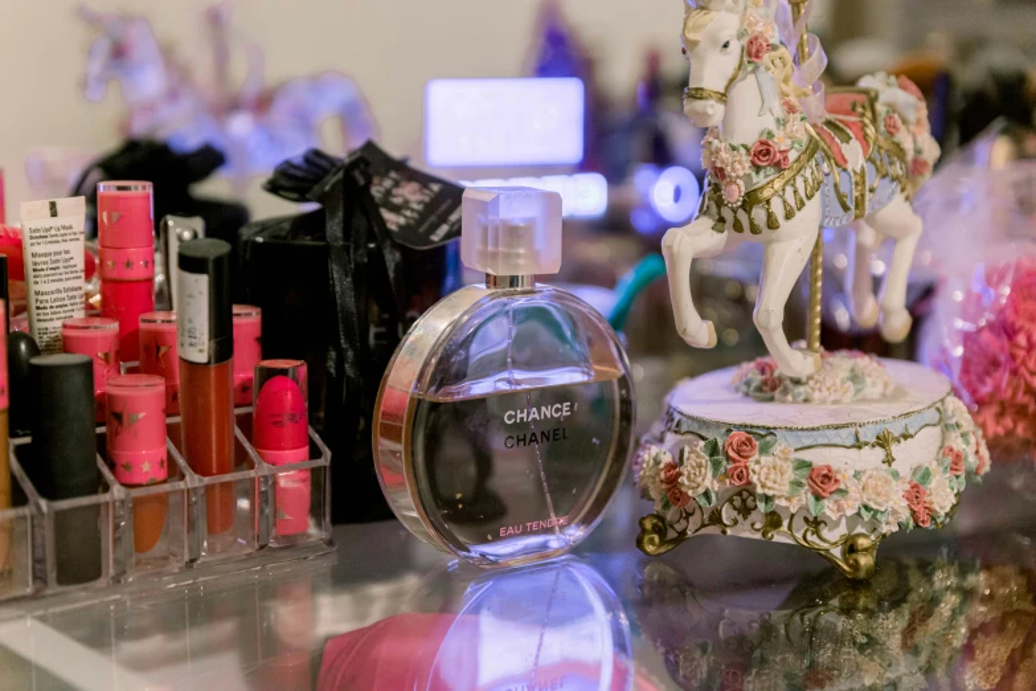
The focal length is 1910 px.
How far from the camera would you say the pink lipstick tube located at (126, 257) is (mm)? 699 millimetres
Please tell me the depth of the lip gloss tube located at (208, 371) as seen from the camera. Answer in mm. 670 millimetres
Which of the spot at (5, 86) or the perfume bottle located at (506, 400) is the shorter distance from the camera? the perfume bottle located at (506, 400)
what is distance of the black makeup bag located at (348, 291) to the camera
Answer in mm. 729 millimetres
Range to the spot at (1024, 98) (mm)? 983 millimetres
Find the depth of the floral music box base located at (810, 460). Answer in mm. 670 millimetres
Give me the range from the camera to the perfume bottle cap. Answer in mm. 670 millimetres
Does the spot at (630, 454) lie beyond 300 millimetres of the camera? yes
